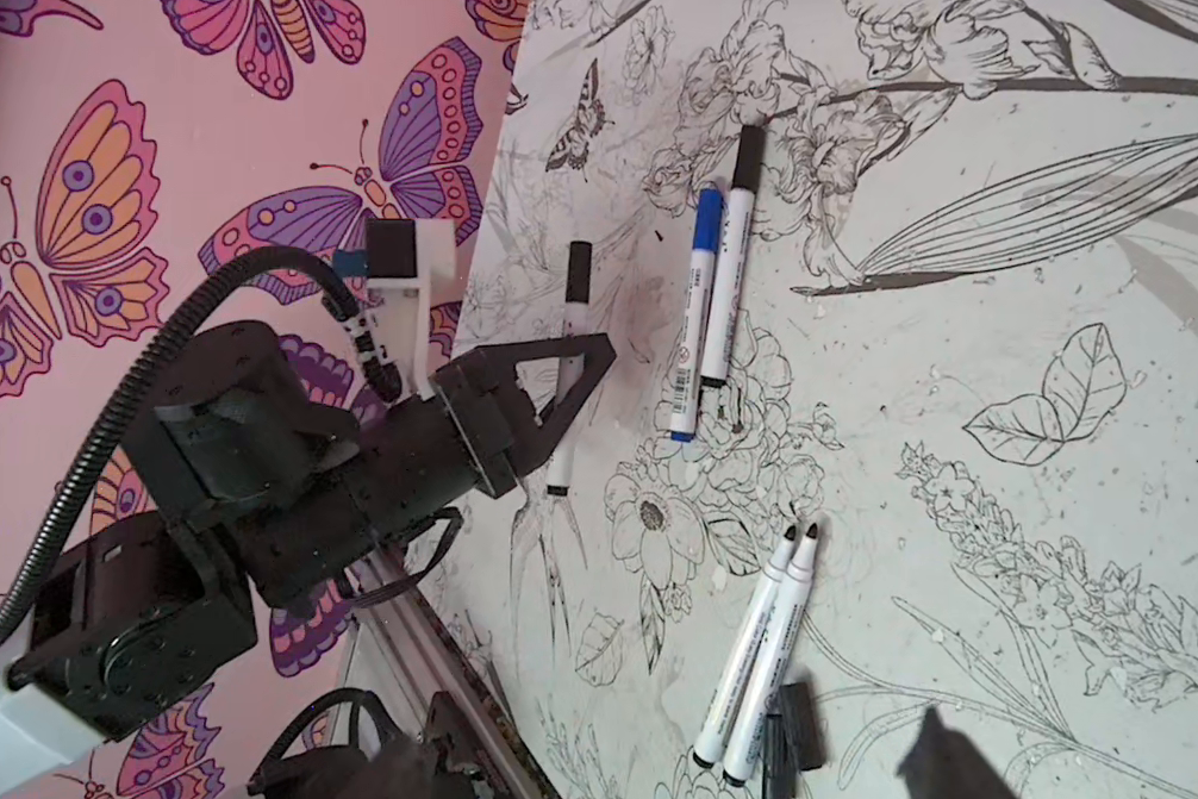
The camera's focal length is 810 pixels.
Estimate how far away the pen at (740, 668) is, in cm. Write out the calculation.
Actual size: about 12.3 cm
Endpoints: (701, 766), (796, 528)
Size in the image = sqrt((796 - 701)^2 + (766 - 528)^2) = 256 px
Distance from the camera = focal length * actual size / size in the image = 810 * 12.3 / 256 = 38.9 cm
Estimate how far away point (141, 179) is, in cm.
63.3
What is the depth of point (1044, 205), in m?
0.32
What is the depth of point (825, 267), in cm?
40.2
